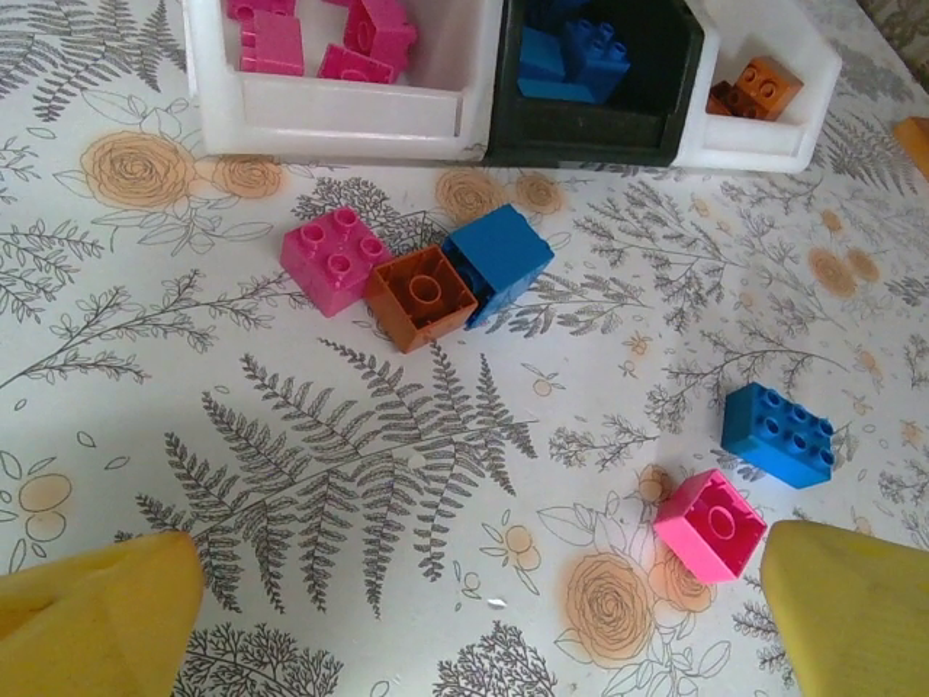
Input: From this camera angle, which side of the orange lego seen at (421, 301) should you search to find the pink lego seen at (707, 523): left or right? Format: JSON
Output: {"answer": "right"}
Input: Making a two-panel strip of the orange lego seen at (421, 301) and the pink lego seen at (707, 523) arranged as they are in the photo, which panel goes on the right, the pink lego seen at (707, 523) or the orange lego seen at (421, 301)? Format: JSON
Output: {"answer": "the pink lego"}
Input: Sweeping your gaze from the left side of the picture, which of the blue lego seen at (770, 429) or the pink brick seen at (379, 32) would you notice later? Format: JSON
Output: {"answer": "the blue lego"}
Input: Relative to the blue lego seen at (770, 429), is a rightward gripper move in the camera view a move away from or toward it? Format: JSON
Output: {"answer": "toward"}
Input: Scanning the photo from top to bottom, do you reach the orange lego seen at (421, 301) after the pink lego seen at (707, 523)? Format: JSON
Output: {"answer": "no"}
